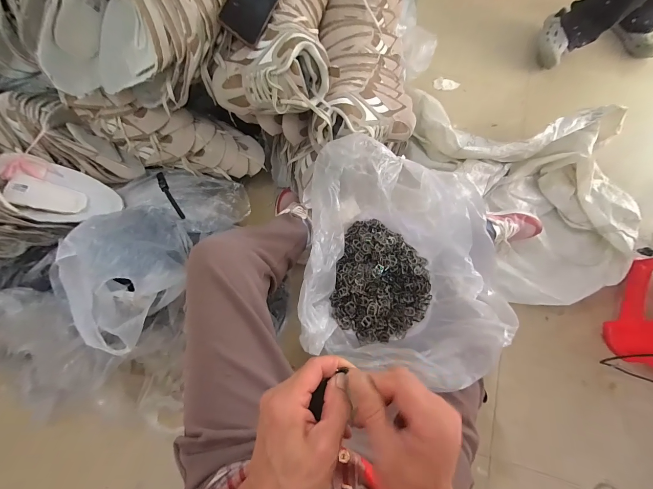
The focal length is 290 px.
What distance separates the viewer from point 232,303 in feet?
1.356

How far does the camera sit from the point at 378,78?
651mm

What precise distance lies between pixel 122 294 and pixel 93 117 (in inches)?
17.73

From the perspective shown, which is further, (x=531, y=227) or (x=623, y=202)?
(x=623, y=202)

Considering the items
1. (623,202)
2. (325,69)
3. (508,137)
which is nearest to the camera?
(325,69)

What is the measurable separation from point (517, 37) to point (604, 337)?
1.073 metres

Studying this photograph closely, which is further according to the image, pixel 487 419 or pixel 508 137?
pixel 508 137

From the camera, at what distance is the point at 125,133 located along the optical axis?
2.289 ft

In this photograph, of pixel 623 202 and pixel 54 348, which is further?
pixel 623 202

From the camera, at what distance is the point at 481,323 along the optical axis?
44.4 centimetres

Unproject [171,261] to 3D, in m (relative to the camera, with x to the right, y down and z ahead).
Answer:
(-0.310, 0.033, 0.584)

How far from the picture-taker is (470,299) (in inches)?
19.38

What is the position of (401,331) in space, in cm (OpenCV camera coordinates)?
(14.4, 16.7, 56.0)

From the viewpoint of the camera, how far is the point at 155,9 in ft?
1.628

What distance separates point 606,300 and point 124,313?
1.232 m

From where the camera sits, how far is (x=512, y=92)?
109.3 cm

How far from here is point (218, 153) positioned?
0.739m

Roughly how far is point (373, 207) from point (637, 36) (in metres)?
1.372

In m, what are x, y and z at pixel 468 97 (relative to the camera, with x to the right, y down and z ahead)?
(0.542, -0.560, 1.117)

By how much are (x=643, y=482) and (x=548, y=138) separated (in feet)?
2.998

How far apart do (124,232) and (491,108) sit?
1244 mm

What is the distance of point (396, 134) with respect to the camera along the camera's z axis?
0.678 m

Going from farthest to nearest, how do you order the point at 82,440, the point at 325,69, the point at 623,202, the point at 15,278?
the point at 623,202
the point at 82,440
the point at 15,278
the point at 325,69
